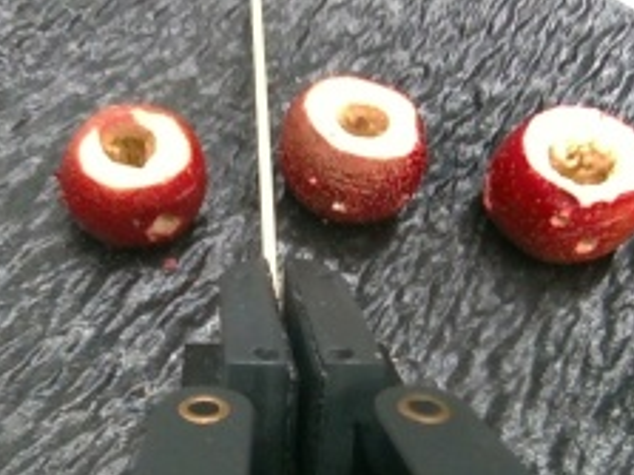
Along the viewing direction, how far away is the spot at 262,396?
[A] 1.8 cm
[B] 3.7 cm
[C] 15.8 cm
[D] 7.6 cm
[D] 7.6 cm
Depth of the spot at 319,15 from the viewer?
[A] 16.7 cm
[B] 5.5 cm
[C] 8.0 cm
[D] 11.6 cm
[A] 16.7 cm
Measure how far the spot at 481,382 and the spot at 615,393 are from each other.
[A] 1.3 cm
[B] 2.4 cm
[B] 2.4 cm
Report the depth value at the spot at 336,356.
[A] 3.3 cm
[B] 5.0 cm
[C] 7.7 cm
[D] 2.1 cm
[C] 7.7 cm
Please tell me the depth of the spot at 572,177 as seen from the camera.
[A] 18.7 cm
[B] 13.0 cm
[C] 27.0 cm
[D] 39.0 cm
[B] 13.0 cm
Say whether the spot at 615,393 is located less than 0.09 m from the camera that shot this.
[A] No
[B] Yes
[A] No
